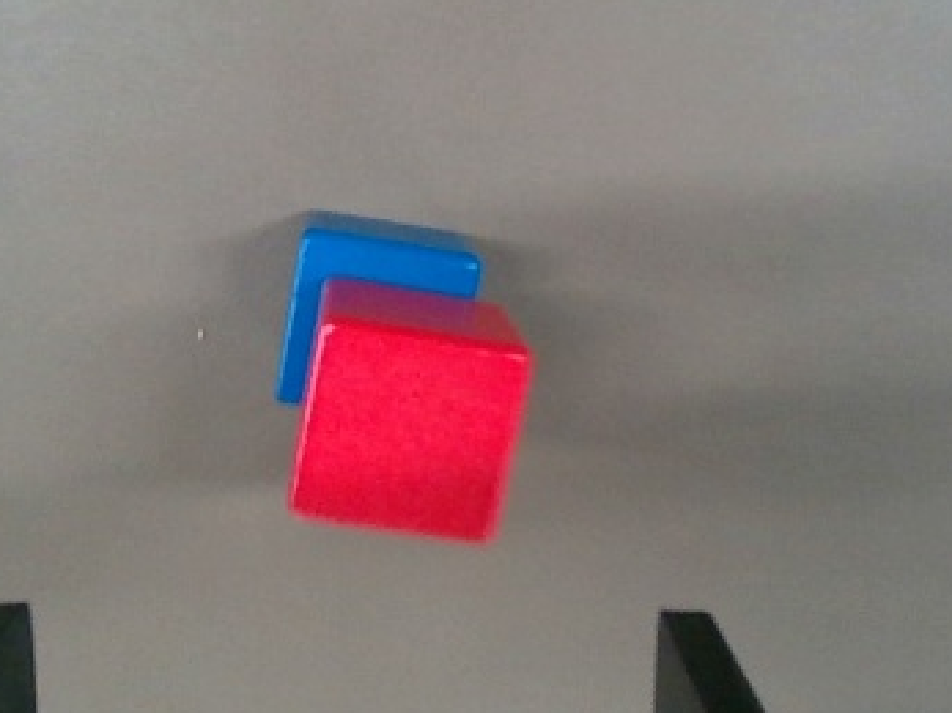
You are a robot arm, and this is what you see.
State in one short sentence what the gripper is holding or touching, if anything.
The gripper isn't holding or touching anything.
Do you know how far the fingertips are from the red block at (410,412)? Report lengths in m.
Approx. 0.074 meters.
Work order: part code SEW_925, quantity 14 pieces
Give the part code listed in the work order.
SEW_925
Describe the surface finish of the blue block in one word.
Glossy
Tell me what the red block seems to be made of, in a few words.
Painted wood
